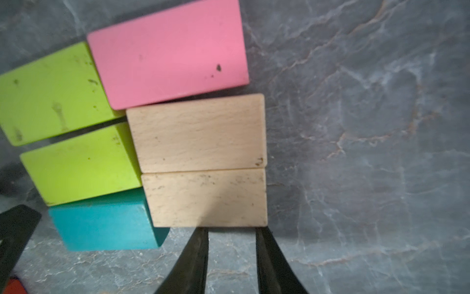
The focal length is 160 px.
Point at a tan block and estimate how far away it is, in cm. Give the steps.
Location: (209, 198)
Endpoints: (147, 202), (266, 197)
Size in pixels = sqrt((266 - 147)**2 + (202 - 197)**2) = 119 px
True size ~ 5.9 cm
Depth = focal length * true size / size in pixels = 160 * 5.9 / 119 = 7.9 cm
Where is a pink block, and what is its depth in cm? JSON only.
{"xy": [173, 53], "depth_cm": 6.3}
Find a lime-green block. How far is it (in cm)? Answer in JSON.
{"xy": [52, 96], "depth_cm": 7.3}
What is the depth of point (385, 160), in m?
0.079
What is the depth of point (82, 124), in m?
0.075
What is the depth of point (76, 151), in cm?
7.9
